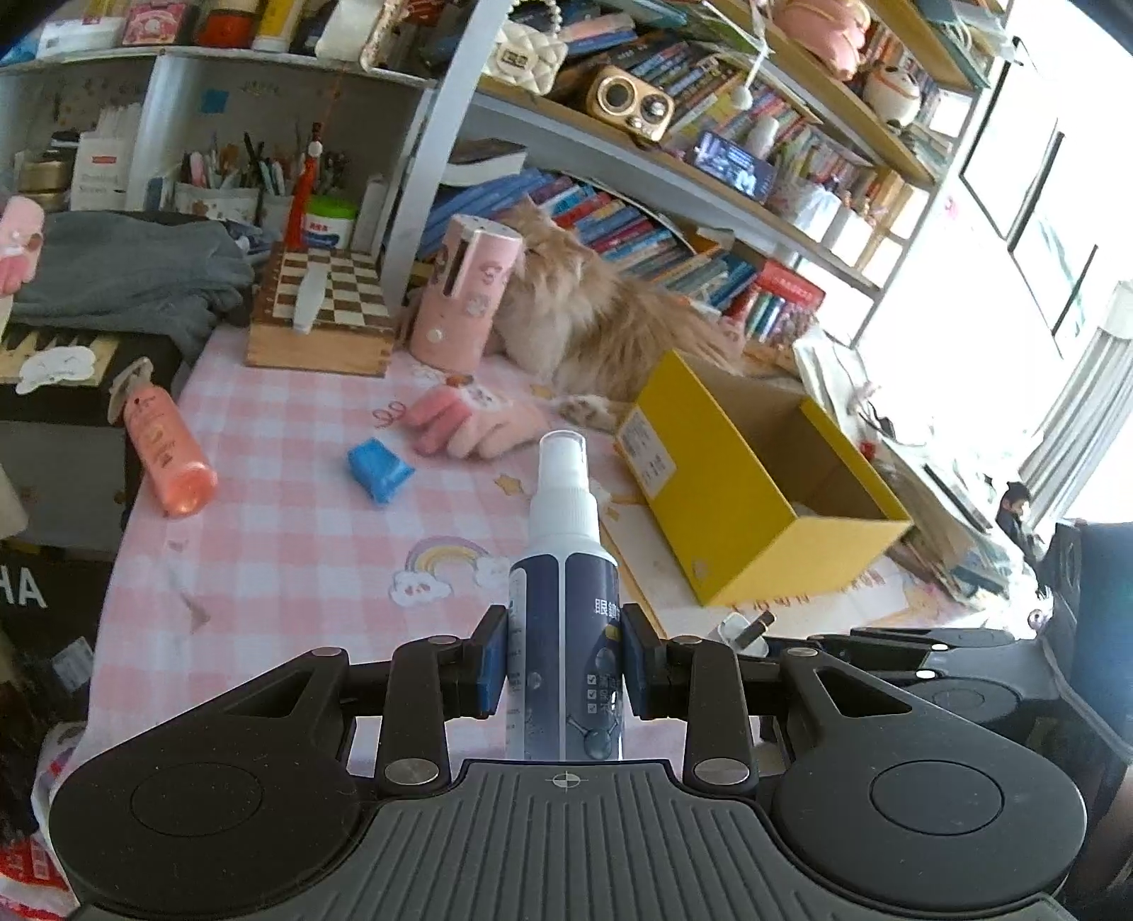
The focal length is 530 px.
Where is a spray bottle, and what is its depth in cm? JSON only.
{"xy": [564, 602], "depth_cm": 13.0}
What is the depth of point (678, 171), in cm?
68.7
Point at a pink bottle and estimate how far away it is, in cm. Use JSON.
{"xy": [170, 453], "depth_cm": 26.0}
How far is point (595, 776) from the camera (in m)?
0.060
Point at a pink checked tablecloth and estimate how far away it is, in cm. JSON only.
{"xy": [283, 516], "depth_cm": 31.7}
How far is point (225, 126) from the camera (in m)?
0.581
